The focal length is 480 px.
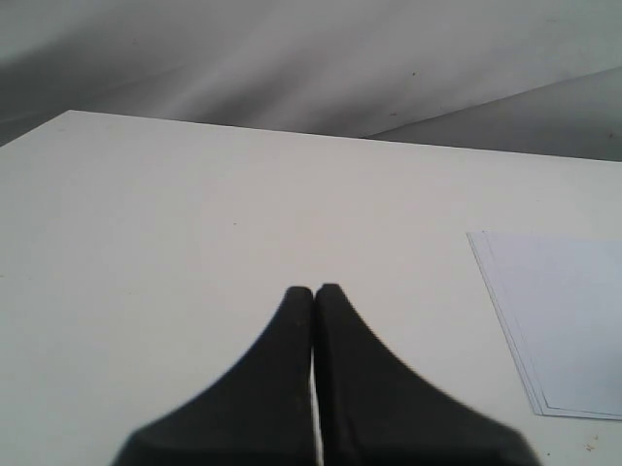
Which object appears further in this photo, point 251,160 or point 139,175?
point 251,160

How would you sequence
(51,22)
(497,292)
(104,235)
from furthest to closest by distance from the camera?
1. (51,22)
2. (104,235)
3. (497,292)

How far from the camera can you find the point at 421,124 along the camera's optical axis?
2.626 ft

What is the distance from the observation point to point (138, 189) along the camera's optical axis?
0.549 meters

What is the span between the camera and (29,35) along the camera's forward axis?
2.490 ft

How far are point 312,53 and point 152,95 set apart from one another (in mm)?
284

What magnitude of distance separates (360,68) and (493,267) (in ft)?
1.376

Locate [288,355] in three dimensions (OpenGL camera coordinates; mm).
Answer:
(-4, -25, -82)

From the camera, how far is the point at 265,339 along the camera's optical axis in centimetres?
8.9

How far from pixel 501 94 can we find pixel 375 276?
0.467 meters

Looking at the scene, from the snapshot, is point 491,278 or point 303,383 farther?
point 491,278

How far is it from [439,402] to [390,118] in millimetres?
762

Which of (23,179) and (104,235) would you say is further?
(23,179)

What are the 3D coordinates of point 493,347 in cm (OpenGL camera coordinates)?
(13.8, -10.2, -36.1)

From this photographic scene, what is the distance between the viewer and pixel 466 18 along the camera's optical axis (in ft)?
2.244

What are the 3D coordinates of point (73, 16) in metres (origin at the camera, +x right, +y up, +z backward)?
(-0.360, 0.297, -0.737)

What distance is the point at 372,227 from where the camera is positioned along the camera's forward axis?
498mm

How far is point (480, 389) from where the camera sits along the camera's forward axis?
328 mm

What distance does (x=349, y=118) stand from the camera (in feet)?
2.640

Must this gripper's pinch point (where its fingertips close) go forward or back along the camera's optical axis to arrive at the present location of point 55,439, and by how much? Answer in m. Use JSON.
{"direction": "forward", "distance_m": 0.169}

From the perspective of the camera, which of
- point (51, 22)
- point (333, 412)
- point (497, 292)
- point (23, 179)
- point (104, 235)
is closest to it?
point (333, 412)

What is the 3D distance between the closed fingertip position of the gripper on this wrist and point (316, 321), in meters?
0.024

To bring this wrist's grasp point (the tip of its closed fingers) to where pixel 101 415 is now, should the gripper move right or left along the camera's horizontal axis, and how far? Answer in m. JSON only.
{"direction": "left", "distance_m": 0.132}

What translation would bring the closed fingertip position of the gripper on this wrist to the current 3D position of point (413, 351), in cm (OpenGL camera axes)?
(7.5, -7.2, -23.6)

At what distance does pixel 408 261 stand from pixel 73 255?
1.016 feet

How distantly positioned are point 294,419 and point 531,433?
30.1 centimetres

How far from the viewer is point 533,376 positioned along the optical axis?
0.340m
